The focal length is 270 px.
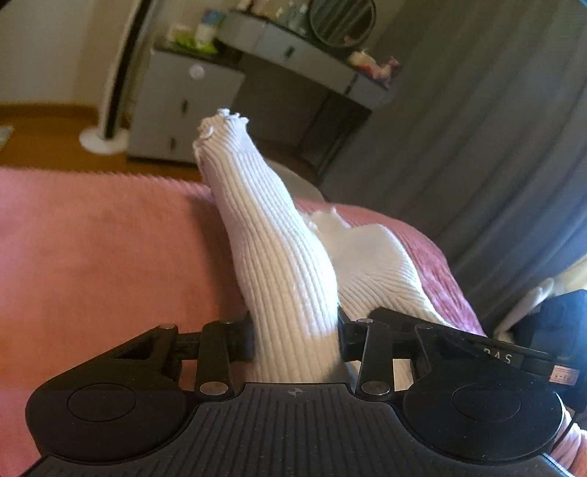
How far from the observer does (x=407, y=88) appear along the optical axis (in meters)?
1.163

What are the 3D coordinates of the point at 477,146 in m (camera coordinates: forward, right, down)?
(0.910, 0.763, -0.407)

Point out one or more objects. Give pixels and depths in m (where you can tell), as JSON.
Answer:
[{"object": "wooden floor", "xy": [44, 128]}, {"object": "pink bedspread", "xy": [91, 257], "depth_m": 0.174}, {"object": "white ribbed knit garment", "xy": [271, 241]}, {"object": "grey drawer cabinet", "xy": [183, 106], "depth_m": 0.949}, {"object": "round mirror", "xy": [341, 22]}]

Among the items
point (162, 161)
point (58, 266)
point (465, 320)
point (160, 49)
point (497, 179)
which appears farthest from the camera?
point (162, 161)

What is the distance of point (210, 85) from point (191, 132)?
0.226 metres

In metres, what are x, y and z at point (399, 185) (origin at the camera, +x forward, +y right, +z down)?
(1.221, 0.499, -0.275)

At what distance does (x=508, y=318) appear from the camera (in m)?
0.753

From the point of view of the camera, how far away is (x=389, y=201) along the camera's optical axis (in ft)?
4.158

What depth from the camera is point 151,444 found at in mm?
43

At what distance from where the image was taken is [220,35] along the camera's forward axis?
37.81 inches

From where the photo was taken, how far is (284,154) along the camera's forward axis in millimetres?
1773

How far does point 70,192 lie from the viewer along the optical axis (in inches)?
7.95

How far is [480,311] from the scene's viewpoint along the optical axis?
0.882 metres

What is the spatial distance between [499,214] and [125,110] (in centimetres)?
172.7

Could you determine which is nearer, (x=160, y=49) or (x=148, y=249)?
(x=148, y=249)

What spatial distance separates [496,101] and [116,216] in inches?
51.47

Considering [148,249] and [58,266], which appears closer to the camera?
[58,266]

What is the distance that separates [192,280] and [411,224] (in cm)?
114.1
